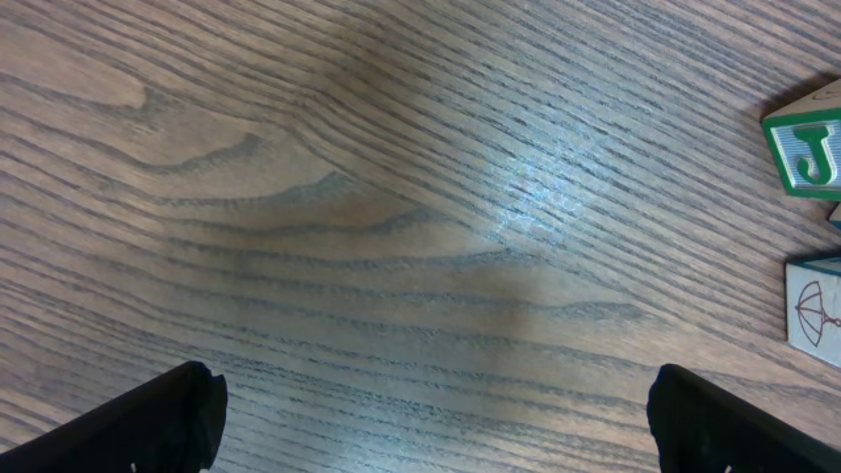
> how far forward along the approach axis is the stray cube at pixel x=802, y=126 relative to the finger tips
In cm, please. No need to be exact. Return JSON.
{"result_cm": 6}
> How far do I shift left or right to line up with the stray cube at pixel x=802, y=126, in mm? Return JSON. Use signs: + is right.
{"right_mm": 114}
